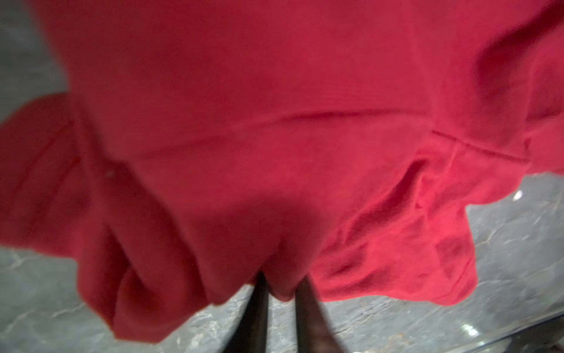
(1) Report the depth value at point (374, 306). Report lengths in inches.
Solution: 5.4
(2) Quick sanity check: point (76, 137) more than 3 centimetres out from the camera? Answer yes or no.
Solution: Yes.
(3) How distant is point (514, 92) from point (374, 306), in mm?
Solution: 134
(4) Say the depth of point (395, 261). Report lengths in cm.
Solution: 10.5
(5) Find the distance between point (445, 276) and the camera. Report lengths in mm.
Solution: 112
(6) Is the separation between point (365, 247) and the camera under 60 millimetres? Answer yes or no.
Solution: No.
